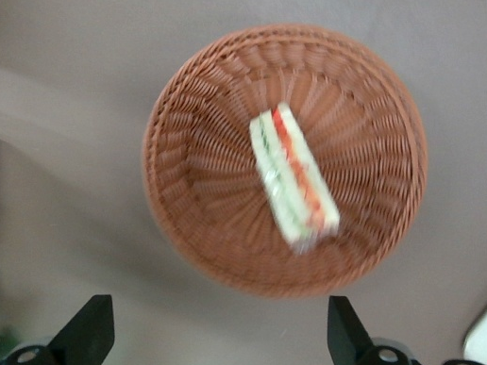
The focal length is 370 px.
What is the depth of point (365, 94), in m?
0.373
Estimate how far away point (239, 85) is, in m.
0.398
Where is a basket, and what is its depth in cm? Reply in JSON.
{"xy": [194, 156], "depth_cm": 42.9}
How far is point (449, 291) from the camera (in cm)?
45.8
